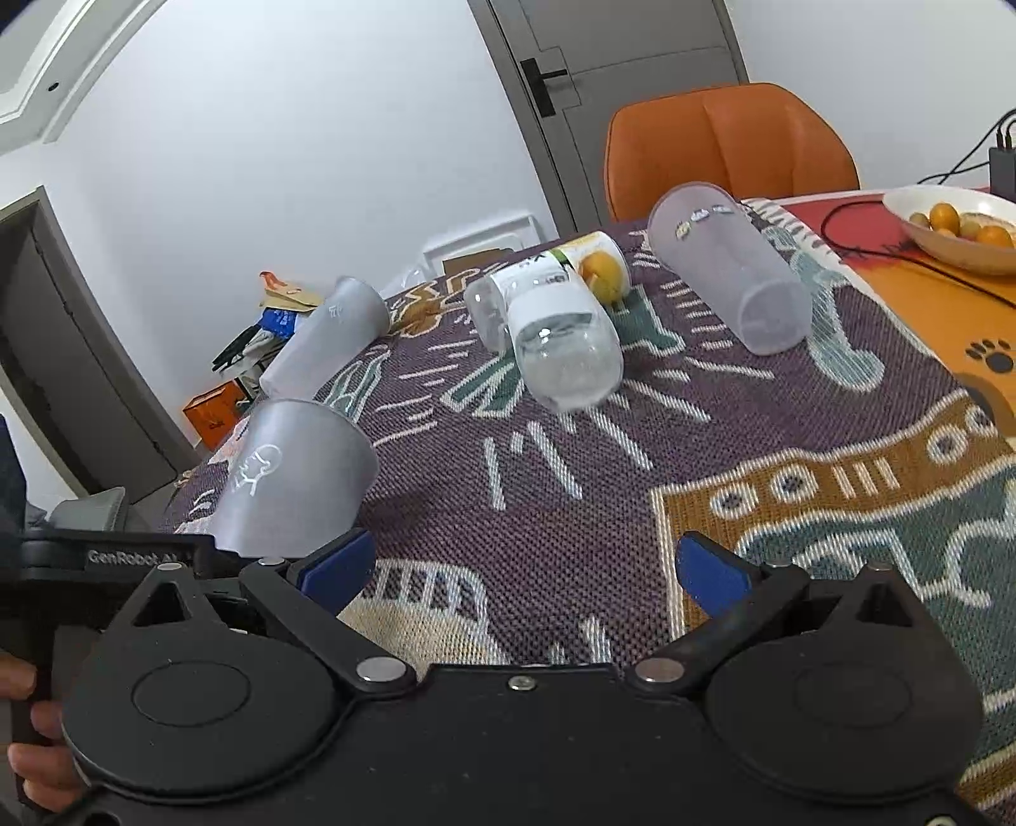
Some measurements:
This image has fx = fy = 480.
1. in this photo, which way does the frosted plastic cup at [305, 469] have to slide to end up at the plastic bottle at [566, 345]: right or left?
(A) right
(B) left
A
2. Is the 2.7 cm opening of the gripper too small for the plastic bottle?
(A) Yes
(B) No
A
3. The plastic bottle won't move. To reach it, does the frosted plastic cup go up or down in the image?
(A) down
(B) up
B
